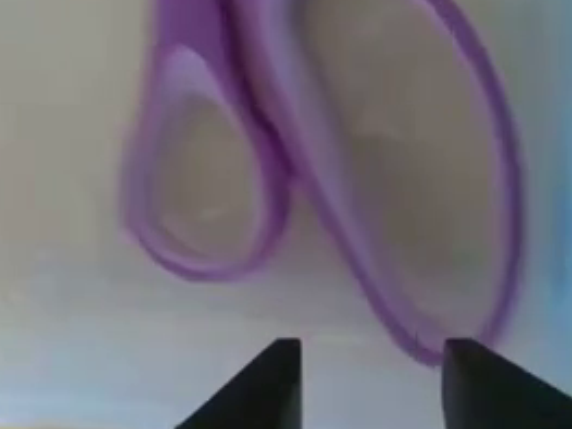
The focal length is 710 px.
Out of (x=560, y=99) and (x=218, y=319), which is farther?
(x=218, y=319)

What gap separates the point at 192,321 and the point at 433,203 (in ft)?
0.190

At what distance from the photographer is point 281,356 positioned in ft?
0.316

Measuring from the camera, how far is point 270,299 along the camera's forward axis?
0.149 m

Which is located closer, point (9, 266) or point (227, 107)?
point (227, 107)

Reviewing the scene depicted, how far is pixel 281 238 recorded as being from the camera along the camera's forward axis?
0.146 metres

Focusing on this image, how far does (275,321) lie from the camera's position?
0.149 m

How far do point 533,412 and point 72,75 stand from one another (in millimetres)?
116

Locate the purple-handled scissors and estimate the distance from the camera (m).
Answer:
(309,123), 0.137 m

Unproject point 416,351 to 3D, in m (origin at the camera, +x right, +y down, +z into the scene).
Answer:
(0.027, 0.028, 0.141)

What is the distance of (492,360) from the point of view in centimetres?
9.4

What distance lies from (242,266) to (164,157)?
0.028 meters

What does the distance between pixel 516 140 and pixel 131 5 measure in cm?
8.0

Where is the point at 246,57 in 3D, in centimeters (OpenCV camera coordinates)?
(-0.7, -3.0, 13.6)

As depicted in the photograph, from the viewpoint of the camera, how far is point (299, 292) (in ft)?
0.482

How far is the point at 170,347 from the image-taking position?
15.7cm

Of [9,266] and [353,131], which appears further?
[9,266]

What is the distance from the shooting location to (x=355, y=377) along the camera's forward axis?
14.7 centimetres
